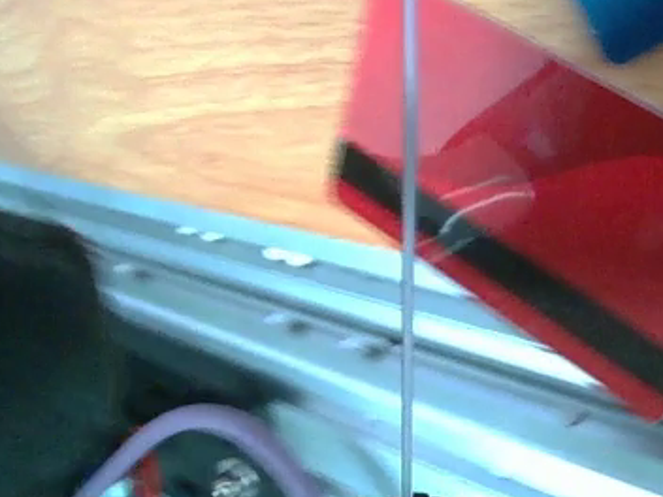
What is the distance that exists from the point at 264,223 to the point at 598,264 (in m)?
0.091

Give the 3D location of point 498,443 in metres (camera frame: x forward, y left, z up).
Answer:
(0.164, -0.038, -0.044)

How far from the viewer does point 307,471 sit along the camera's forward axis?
0.220 meters

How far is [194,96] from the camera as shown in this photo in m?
0.192

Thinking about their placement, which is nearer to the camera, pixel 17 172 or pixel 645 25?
pixel 645 25

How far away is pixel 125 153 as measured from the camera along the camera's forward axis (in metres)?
0.226

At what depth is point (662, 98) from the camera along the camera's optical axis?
0.361 ft

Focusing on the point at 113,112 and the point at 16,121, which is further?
the point at 16,121

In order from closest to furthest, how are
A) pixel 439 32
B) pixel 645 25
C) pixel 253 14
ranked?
pixel 645 25 < pixel 439 32 < pixel 253 14

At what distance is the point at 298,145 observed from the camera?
6.76 inches

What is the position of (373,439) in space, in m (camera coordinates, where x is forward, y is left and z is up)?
(0.196, -0.012, -0.051)

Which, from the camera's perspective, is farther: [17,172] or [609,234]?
[17,172]

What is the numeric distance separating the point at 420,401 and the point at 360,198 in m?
0.055

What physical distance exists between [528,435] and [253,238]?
0.105 m

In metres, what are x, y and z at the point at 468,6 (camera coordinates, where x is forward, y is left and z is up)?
(0.128, -0.024, 0.042)

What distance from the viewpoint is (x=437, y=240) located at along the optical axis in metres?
0.153

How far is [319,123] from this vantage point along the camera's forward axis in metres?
0.165

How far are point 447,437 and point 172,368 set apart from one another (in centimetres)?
10.1

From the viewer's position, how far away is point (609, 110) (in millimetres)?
117

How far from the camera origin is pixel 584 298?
13.3 centimetres

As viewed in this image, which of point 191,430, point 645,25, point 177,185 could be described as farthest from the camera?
point 191,430
